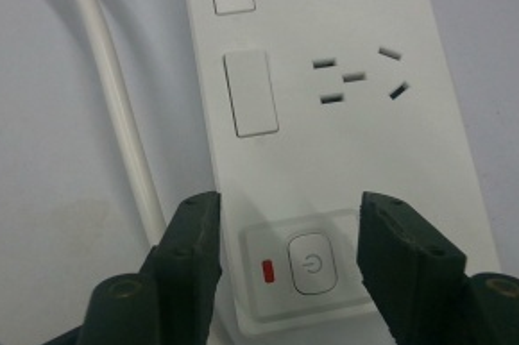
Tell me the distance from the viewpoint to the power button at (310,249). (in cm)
11.8
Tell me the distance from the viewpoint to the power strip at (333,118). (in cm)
12.7
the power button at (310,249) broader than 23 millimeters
nope
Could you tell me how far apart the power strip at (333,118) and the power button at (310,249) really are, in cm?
4.3
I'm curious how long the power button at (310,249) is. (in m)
0.018
